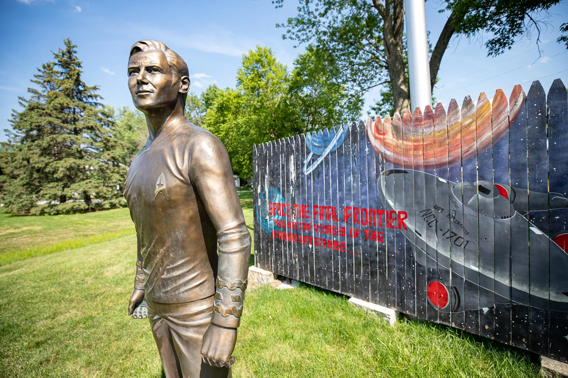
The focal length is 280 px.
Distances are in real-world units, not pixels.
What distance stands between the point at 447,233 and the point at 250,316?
114 inches

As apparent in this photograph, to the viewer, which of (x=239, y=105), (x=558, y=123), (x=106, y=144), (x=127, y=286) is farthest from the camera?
(x=106, y=144)

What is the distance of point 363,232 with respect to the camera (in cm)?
383

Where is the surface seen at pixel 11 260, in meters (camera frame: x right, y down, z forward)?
(-8.95, 2.35, 9.12)

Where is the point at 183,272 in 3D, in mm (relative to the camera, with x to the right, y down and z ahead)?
(-553, 462, 1533)

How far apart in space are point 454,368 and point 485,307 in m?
0.71

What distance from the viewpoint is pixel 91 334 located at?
4102 mm

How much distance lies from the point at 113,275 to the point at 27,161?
81.8 ft

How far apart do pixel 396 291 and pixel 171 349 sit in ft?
9.22

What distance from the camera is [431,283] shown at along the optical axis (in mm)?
3236

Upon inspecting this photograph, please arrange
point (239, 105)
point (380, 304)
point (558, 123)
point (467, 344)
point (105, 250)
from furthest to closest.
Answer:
1. point (239, 105)
2. point (105, 250)
3. point (380, 304)
4. point (467, 344)
5. point (558, 123)

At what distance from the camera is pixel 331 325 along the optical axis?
3.63m

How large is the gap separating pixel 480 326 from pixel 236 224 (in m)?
3.05

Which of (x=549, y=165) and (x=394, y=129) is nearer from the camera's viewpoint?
(x=549, y=165)

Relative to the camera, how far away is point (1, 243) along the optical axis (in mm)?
11797

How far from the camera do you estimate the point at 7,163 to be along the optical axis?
25422 mm

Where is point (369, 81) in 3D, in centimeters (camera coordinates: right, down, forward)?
(407, -510, 1317)

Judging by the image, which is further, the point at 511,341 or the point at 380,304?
the point at 380,304

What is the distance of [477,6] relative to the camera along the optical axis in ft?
23.8

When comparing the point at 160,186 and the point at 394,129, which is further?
the point at 394,129

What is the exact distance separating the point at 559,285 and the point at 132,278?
7312 mm

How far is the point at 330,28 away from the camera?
1196 cm

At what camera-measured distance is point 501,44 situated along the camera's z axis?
8.70 metres
